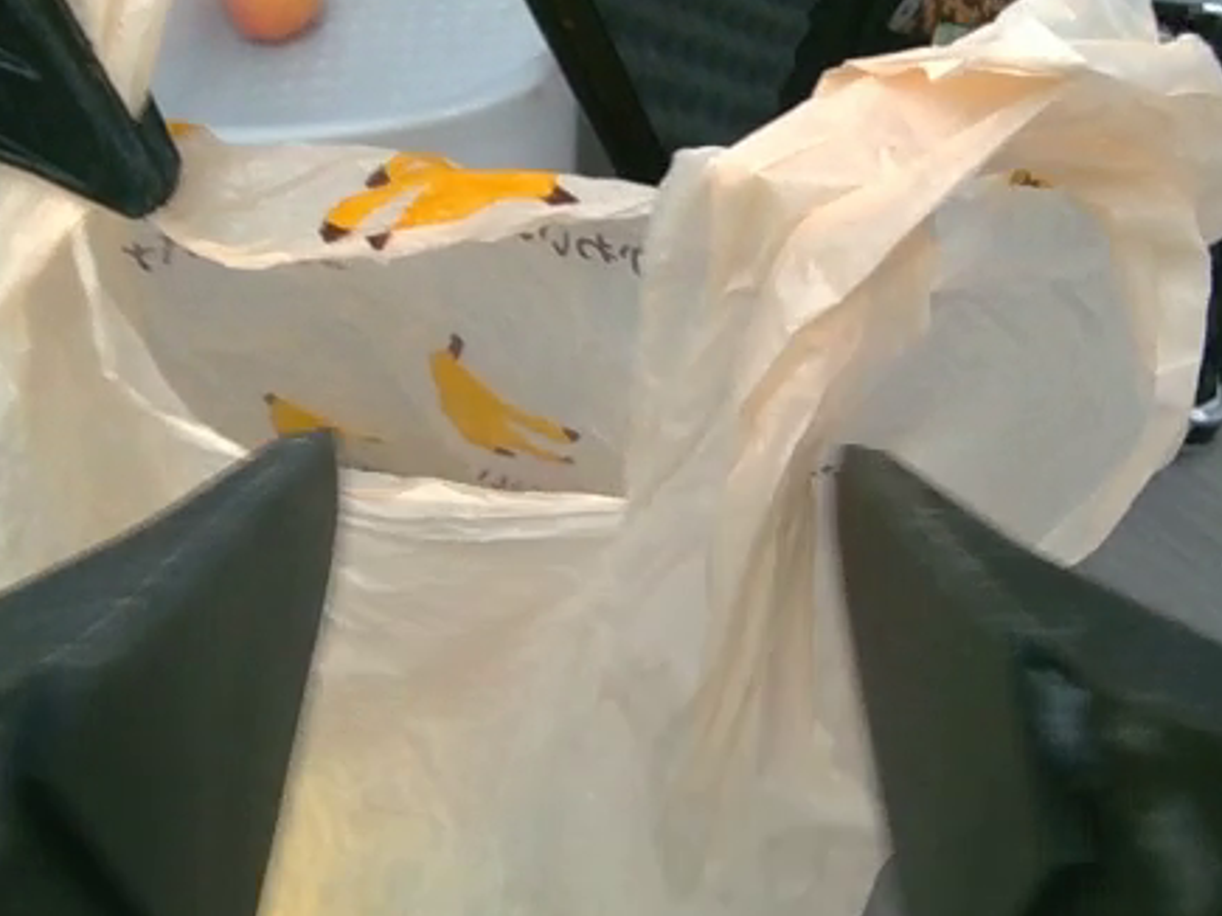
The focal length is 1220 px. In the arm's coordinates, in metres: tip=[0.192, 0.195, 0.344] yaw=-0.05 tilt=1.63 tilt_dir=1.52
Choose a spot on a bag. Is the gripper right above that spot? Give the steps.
Bag: pixel (596, 355)
Spot straight below the gripper: below the image
Error right in the image: about -0.004 m
Error up in the image: about 0.102 m
Image right, in the arm's axes = (cos(yaw), sin(yaw)) = (cos(-0.05), sin(-0.05)) = (0.999, -0.050)
Image up, in the arm's axes = (-sin(yaw), cos(yaw)) = (0.050, 0.999)
Move = error right * image right + error up * image up = -0.004 * (0.999, -0.050) + 0.102 * (0.050, 0.999) = (0.001, 0.102) m
New position = tip + move = (0.192, 0.195) + (0.001, 0.102) = (0.193, 0.297) m
Length of the move = sqrt(0.001^2 + 0.102^2) = 0.102 m
Lined up (within 0.02 m)? 0.102 >= 0.02, so no
